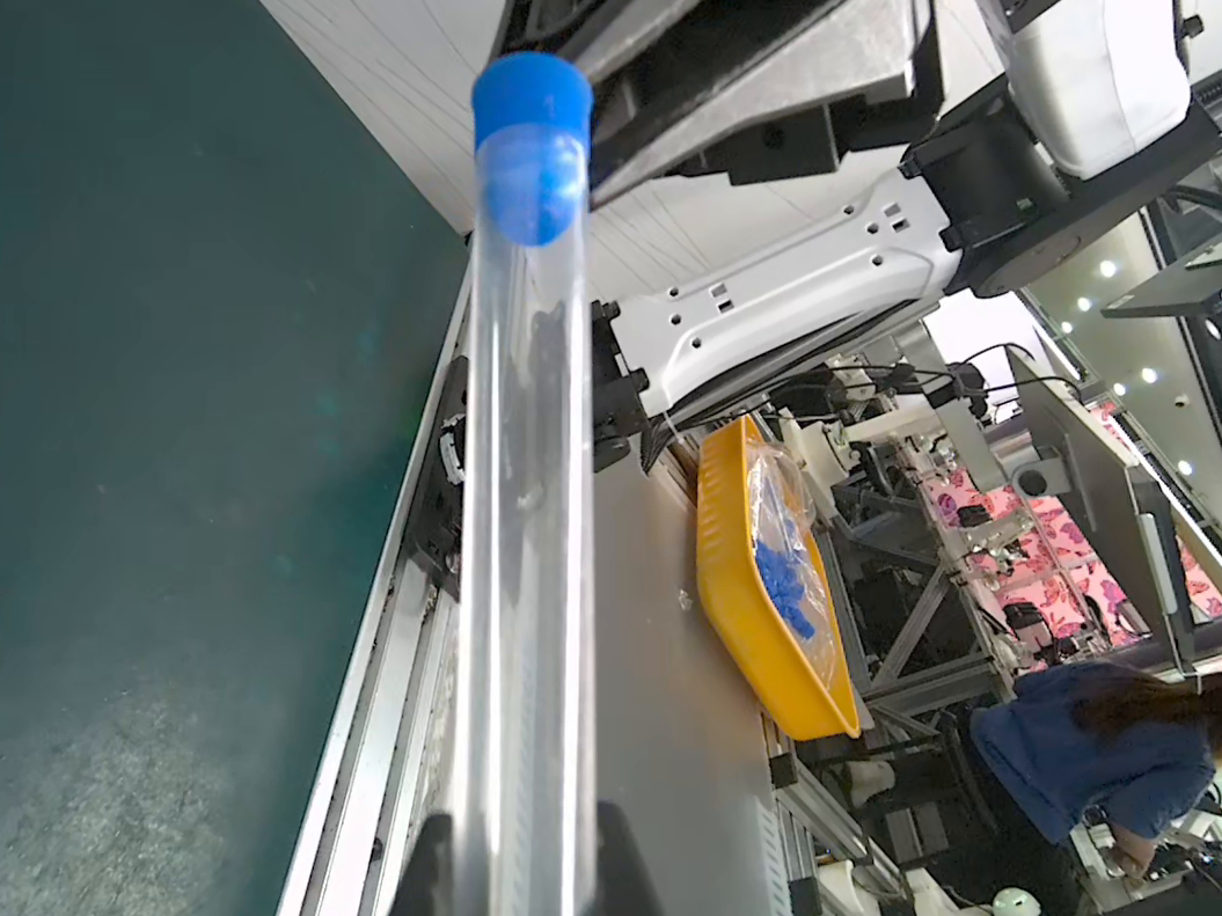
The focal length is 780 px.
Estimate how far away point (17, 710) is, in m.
0.272
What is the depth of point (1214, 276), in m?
0.618
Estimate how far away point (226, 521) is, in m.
0.378
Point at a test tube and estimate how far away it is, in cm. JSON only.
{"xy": [526, 842], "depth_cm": 8.2}
